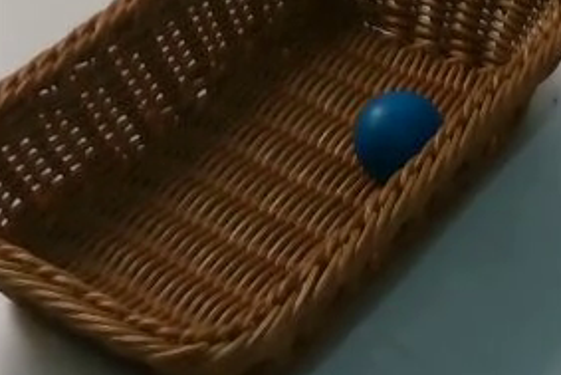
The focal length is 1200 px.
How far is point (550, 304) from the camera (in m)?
0.533
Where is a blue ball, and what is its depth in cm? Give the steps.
Position in the image: (399, 122)
Endpoints: (359, 157), (425, 100)
Apparent size = √((425 - 359)² + (157 - 100)²) = 87 px
Actual size ≈ 4.0 cm
Depth = focal length · actual size / apparent size = 1200 · 4.0 / 87 = 55.2 cm
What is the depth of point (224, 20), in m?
0.623
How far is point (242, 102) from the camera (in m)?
0.620
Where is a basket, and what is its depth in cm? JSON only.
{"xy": [157, 183], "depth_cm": 58.0}
